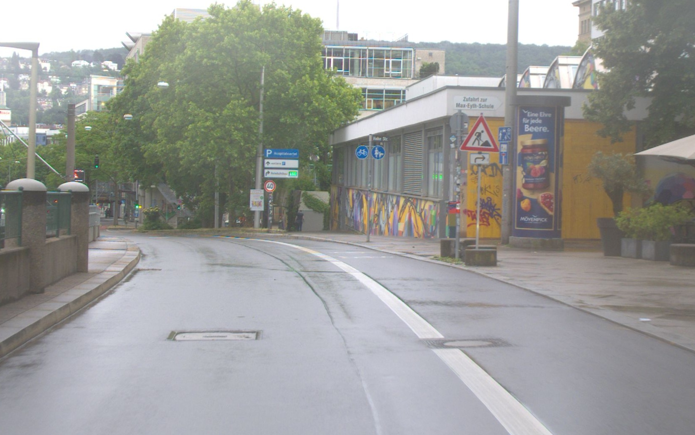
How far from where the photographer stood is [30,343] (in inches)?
523

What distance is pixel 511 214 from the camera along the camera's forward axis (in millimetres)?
43496

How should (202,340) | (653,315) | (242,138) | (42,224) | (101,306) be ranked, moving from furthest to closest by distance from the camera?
(242,138), (101,306), (42,224), (653,315), (202,340)

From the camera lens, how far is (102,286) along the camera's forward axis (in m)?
19.3

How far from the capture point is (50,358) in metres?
12.5

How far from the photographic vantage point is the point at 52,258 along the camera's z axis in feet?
58.2

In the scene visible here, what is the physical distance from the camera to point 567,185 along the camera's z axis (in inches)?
1541

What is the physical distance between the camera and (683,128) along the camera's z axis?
127 feet

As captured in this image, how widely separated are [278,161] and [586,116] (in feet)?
103

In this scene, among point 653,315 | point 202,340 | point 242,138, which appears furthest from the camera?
point 242,138

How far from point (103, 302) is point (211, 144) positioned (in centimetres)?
6067

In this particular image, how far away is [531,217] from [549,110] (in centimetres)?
294

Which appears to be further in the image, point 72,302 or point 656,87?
point 656,87

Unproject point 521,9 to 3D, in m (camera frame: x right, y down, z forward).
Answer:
(4.92, -5.87, 40.86)

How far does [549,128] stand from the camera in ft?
128

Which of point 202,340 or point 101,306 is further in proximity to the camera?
point 101,306

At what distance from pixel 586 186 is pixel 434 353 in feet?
103

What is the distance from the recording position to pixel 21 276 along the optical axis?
16.2 m

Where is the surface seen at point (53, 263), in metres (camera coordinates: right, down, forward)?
(-3.61, 0.56, 17.73)

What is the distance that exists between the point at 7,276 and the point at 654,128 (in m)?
26.6

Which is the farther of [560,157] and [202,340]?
[560,157]

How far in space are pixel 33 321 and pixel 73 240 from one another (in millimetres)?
6171

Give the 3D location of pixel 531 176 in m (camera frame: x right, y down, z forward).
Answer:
(5.01, -1.12, 39.35)
